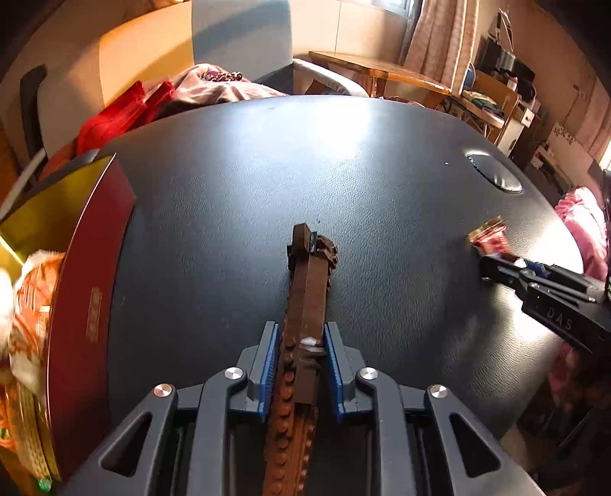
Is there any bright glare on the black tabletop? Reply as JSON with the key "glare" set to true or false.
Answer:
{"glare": true}
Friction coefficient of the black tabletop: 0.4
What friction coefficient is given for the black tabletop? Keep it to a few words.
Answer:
0.4
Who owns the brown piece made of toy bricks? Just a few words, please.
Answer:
Can't tell from the photo.
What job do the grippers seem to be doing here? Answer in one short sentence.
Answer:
They seem to be handling a brown brick-built piece and a small wrapped item over a black table, perhaps to pack them in the box.
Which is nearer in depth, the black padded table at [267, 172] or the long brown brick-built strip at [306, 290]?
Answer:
The long brown brick-built strip is nearer.
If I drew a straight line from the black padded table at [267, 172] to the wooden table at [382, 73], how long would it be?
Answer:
The distance is about 30.4 in.
